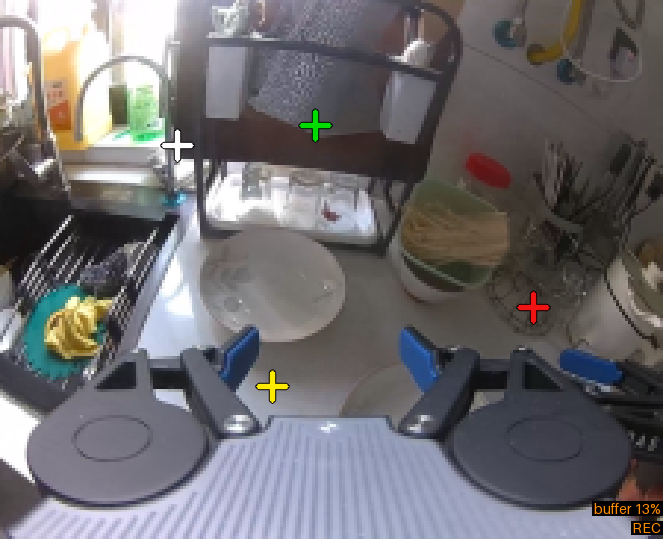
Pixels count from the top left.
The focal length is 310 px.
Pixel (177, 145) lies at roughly 429 millimetres from the camera.
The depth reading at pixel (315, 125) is 357 millimetres.
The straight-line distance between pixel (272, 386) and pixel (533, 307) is 479 millimetres.
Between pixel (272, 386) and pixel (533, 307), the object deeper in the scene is pixel (533, 307).
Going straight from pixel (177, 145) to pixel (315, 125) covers 237 millimetres.
